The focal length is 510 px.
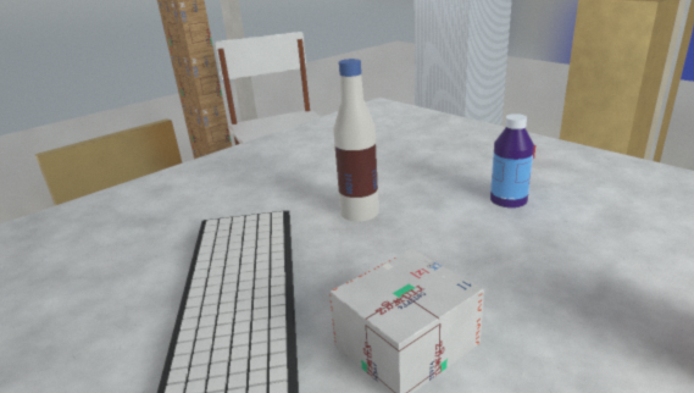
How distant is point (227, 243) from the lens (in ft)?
2.340

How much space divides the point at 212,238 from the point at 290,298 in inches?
7.48

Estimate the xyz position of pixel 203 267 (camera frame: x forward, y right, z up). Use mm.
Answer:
(660, -182, -91)

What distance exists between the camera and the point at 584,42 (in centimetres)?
238.1

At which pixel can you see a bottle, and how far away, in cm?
(355,148), 71.9 cm

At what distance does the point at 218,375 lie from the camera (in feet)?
1.615

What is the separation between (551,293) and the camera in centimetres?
58.4

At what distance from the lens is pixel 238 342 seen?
1.740 ft

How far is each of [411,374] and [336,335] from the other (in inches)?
3.95

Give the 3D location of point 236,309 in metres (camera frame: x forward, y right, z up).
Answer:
(0.584, -0.125, -0.128)

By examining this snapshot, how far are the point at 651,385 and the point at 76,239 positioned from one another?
76.8 centimetres

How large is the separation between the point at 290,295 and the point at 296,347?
7.3cm

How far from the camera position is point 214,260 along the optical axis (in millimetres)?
673

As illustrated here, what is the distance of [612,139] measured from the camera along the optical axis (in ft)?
7.989

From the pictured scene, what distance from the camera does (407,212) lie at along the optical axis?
785mm
